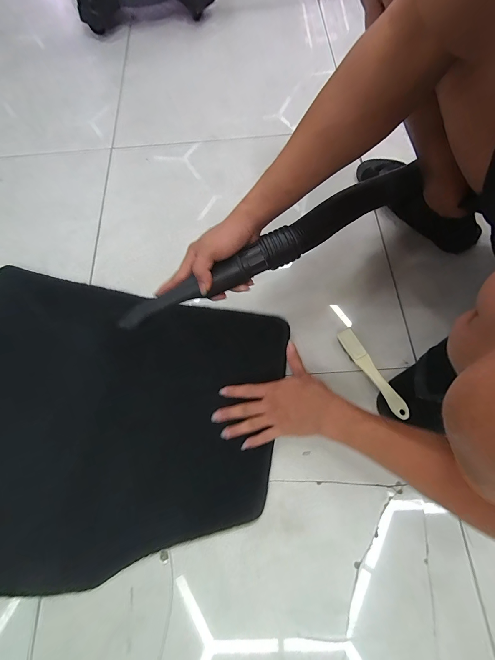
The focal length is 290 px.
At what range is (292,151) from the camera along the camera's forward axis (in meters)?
0.353

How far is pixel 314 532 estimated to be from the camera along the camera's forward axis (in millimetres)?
419

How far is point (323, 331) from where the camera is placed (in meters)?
0.530

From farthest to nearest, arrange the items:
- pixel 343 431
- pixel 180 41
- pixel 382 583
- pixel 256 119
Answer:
pixel 180 41 → pixel 256 119 → pixel 382 583 → pixel 343 431

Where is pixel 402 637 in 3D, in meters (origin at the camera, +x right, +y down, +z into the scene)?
(0.202, 0.402, 0.375)

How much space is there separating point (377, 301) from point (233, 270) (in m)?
0.289

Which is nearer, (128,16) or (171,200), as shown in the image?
(171,200)

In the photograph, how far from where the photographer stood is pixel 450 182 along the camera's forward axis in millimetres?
466

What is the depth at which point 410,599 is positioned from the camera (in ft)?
1.273

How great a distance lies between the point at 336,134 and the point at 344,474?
0.461 m

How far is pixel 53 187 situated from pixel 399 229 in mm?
780

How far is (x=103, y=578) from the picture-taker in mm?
404

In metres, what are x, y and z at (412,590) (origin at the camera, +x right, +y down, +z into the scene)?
(0.225, 0.355, 0.392)

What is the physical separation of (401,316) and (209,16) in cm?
112.8

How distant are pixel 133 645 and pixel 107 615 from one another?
0.165 ft

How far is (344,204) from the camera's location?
0.435m

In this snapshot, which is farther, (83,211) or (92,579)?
(83,211)

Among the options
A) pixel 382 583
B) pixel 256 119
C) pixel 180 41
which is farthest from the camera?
pixel 180 41

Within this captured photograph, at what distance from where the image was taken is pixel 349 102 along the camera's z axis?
0.306 meters

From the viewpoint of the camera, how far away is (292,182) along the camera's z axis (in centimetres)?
36.1

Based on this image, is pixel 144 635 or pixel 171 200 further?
pixel 171 200

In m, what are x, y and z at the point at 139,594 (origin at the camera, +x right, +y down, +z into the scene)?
(-0.150, 0.366, 0.397)

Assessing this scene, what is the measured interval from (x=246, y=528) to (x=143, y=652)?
191mm
